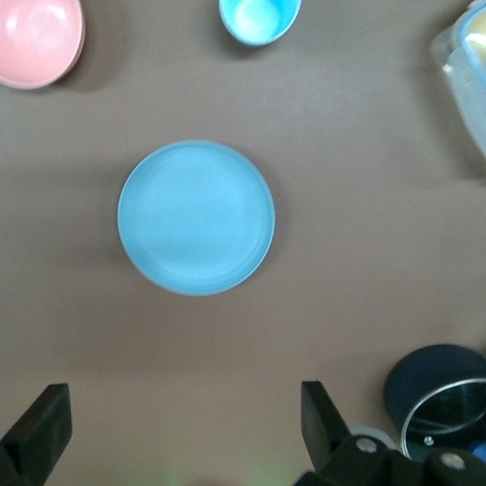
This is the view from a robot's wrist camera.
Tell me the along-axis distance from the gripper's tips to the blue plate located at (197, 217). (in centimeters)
about 36.1 cm
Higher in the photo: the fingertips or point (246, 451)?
the fingertips
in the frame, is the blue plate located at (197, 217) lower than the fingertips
no
